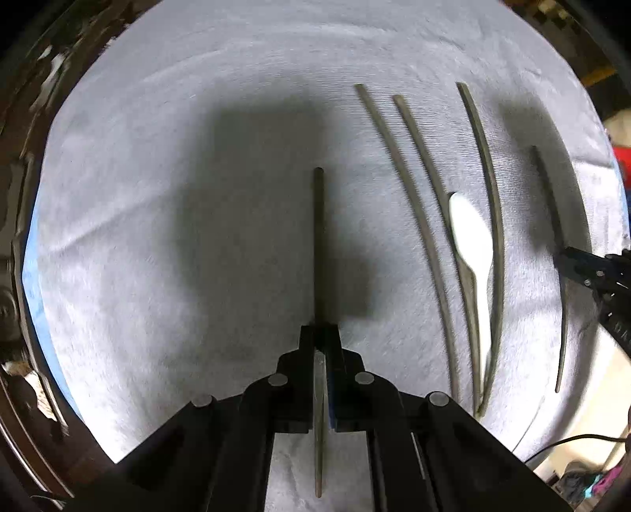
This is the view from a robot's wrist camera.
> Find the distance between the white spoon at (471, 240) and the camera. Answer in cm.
12.1 centimeters.
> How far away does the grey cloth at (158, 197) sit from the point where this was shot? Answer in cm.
11.9 centimeters.
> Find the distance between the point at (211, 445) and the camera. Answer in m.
0.050 meters.
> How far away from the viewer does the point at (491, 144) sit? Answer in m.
0.116 meters.
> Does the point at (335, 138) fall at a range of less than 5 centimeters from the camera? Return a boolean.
False
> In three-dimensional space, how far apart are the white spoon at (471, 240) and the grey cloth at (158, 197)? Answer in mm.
188 millimeters.
